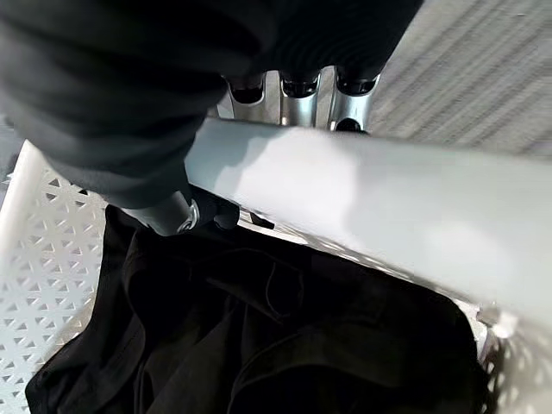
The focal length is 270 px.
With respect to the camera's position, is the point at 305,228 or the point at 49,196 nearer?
the point at 305,228

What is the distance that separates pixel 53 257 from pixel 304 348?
16.3 cm

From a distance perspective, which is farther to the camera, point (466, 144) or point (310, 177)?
point (466, 144)

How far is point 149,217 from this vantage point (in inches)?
3.50

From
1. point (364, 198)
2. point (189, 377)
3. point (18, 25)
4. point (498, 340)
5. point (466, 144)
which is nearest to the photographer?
point (18, 25)

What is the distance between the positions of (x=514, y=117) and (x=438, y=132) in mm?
135

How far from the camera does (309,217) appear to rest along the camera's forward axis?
76 millimetres

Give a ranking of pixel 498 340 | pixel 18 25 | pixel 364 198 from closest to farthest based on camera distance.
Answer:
pixel 18 25 < pixel 364 198 < pixel 498 340

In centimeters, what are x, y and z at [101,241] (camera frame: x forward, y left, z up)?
(18.8, 11.2, -1.5)

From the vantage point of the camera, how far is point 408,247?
63mm

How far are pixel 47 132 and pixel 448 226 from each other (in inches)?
3.15

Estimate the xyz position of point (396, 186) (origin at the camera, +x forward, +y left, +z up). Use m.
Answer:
(0.063, -0.031, 0.008)

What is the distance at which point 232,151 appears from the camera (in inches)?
3.42

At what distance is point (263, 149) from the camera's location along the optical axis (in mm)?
80

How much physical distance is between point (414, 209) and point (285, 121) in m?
0.09

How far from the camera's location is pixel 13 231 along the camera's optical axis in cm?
15.1

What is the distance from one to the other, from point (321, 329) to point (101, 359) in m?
0.14

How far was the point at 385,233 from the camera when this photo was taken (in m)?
0.07

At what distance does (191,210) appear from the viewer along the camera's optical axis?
10.1cm

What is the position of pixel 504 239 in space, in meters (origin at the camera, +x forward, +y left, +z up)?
(0.053, -0.047, -0.004)

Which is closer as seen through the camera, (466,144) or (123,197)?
(123,197)

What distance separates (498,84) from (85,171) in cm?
79.5

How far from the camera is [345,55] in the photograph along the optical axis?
7.7 centimetres
